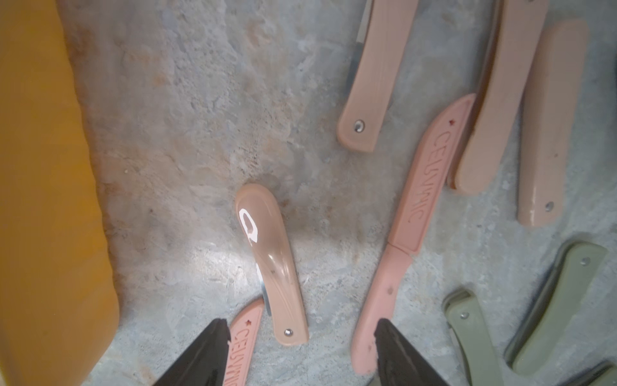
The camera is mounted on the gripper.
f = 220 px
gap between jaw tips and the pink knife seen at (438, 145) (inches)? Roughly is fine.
around 4 in

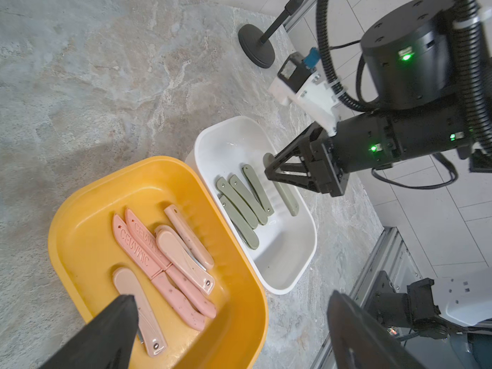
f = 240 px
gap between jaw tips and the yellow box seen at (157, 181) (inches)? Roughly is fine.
around 9 in

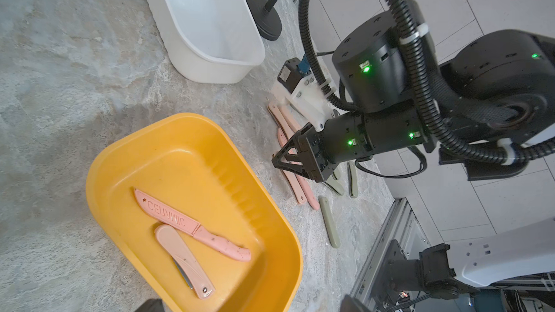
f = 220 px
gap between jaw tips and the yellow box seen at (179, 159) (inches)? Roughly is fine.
around 9 in

